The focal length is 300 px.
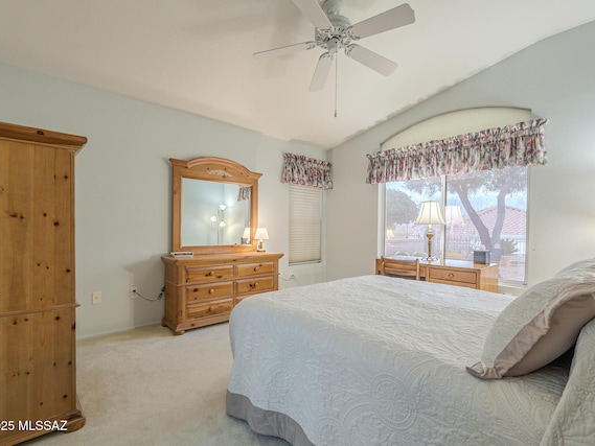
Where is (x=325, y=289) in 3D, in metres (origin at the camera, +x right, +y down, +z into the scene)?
(0.20, 0.47, 2.10)

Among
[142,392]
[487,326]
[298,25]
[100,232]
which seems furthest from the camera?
[100,232]

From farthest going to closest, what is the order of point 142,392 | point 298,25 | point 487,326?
1. point 298,25
2. point 142,392
3. point 487,326

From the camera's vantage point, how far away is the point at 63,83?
2.91m

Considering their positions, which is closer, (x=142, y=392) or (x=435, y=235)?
(x=142, y=392)

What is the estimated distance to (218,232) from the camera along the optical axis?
3.83 m

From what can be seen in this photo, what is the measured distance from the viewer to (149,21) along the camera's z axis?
235 cm

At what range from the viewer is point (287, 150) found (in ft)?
15.0

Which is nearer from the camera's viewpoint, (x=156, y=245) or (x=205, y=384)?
(x=205, y=384)

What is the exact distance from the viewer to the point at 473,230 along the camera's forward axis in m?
3.52

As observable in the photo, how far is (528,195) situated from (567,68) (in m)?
1.25

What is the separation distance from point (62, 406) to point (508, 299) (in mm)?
2729

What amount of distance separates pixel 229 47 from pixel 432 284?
266 cm

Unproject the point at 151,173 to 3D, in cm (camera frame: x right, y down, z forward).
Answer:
(-161, -55, 339)

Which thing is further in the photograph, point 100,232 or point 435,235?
point 435,235

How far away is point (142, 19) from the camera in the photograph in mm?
2325

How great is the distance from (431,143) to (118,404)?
394cm

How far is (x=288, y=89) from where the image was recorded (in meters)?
3.34

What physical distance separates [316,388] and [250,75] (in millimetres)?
2893

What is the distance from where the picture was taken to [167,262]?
3344mm

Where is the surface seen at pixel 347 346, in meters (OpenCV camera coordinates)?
(0.21, 0.50, 1.20)

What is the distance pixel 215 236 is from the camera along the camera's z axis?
3.81 metres

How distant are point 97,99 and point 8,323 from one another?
2.35 metres
